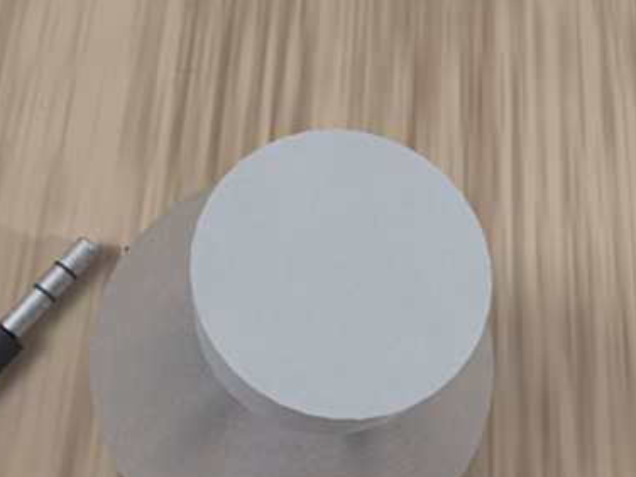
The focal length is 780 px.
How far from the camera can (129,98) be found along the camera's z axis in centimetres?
22.7

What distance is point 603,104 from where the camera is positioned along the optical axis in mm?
249

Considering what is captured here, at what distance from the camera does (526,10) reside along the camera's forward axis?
25.8 centimetres

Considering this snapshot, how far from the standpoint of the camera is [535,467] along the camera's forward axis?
0.205 m

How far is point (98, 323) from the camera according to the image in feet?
0.362

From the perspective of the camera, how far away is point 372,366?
73mm

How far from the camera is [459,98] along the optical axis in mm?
242

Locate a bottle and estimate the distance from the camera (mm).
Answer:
(307, 342), 73 mm

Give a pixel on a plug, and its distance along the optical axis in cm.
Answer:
(0,340), 18.9 cm
